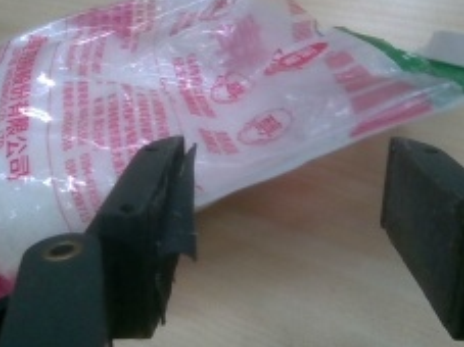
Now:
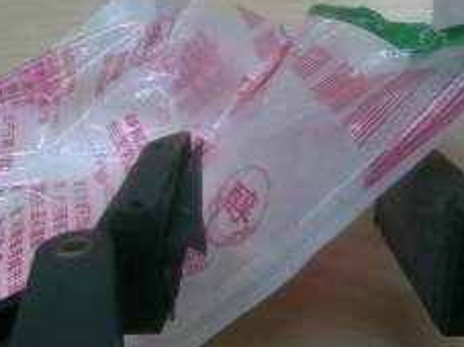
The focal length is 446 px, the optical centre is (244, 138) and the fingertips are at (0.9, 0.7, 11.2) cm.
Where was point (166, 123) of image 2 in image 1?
[216, 65]
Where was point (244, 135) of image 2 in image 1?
[276, 88]
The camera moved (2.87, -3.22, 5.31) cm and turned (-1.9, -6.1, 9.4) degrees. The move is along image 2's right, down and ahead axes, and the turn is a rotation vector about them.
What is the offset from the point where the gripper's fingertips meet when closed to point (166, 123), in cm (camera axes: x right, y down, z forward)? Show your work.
Match in image 1: (216, 65)
Lens distortion: small
Without the rotation = (216, 65) rotated by (1.9, 6.1, -9.4) degrees = (250, 52)
Disparity in x = 250 - 166 = 84 px
Pixels from centre = 250 - 244 = 6 px
Depth = (focal length * move right - pixels from centre * move ahead) / disparity = (446 * 2.87 - 6 * 5.31) / 84 = (1280.02 - 31.86) / 84 = 1248.16 / 84 = 14.9 cm
Right of the camera = (x - centre x) * depth / focal length = (166 - 244) * 14.9 / 446 = -2.6 cm
Down from the camera = (y - centre y) * depth / focal length = (123 - 138) * 14.9 / 446 = -0.5 cm
Offset = (right, down, depth) - fingertips = (-2.6, -0.5, 14.9) - (0.9, 0.7, 11.2) = (-3.5, -1.2, 3.7) cm
Between the fingers? no
